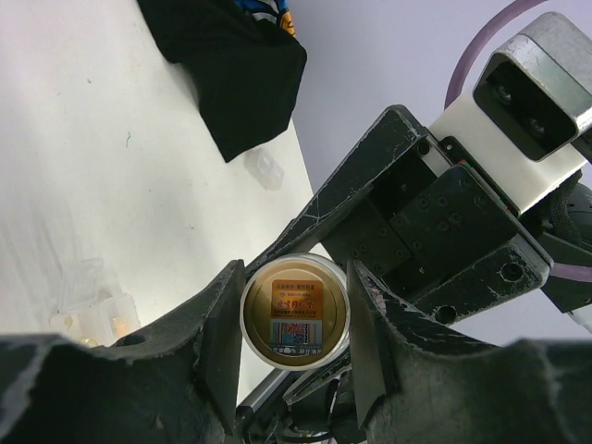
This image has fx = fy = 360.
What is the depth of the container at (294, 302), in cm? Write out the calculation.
Physical size ~ 4.1 cm
Edge pixels: (295, 254), (295, 370)
Size in pixels = 370 - 254 = 116 px
Depth = focal length * physical size / size in pixels = 360 * 4.1 / 116 = 12.7 cm
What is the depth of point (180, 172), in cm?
40.1
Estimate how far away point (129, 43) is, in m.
0.376
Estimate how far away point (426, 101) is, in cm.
61.9
